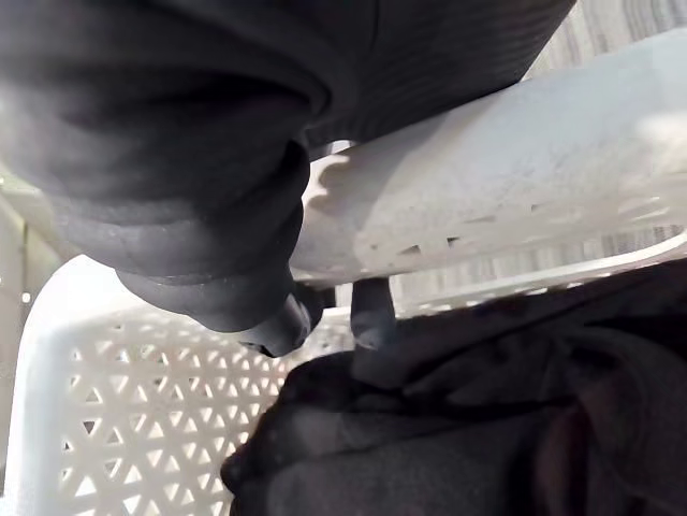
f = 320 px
Is the point at (436, 175) or is the point at (384, 481) the farther one from the camera? point at (384, 481)
How far away does the point at (530, 83) sit from the point where this was shot (m)? 0.072
What's the z-distance of the point at (526, 436) from the camera (m)? 0.140
If you measured from the camera, would the point at (557, 315) or the point at (38, 385) be closer? point at (38, 385)
does the point at (655, 354) exceed 0.076 metres in distance from the camera Yep
